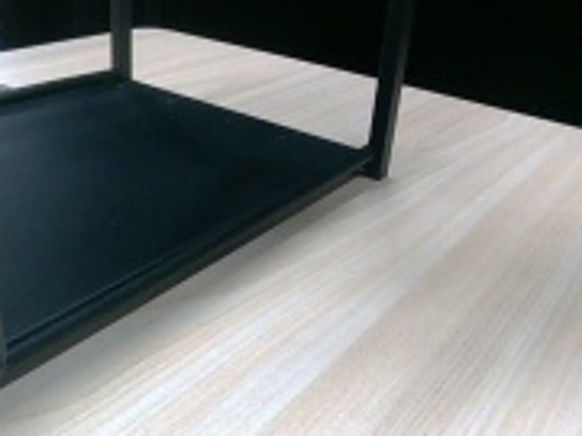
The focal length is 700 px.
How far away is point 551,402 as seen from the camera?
9.23 inches

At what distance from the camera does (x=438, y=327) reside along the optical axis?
10.54 inches

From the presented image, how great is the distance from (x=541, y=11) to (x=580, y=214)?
2.527 feet

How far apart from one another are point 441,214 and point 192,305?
148mm

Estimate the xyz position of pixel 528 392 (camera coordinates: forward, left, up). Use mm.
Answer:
(238, -79, -58)

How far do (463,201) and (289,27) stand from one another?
0.964 m

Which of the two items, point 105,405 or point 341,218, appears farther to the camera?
point 341,218

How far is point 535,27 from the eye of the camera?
41.38 inches

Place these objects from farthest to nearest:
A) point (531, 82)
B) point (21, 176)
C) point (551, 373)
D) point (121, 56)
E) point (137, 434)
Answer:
1. point (531, 82)
2. point (121, 56)
3. point (21, 176)
4. point (551, 373)
5. point (137, 434)

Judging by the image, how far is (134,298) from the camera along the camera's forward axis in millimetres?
255

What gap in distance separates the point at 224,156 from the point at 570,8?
2.739 feet

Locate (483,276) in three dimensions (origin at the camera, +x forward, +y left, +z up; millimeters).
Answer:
(305, -82, -25)

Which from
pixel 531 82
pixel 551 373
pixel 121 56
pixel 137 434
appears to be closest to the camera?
pixel 137 434

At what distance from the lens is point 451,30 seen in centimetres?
112.2

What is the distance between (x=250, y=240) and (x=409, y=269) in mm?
70

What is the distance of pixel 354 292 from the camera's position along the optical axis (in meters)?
0.284

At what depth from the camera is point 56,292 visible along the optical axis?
248mm

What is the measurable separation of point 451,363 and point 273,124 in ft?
0.688

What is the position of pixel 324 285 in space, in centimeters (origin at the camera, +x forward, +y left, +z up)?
(28.7, -1.4, -2.7)

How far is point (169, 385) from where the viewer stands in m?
0.225

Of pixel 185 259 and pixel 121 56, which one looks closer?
pixel 185 259

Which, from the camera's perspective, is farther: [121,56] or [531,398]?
[121,56]

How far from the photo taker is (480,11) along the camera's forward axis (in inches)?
42.84
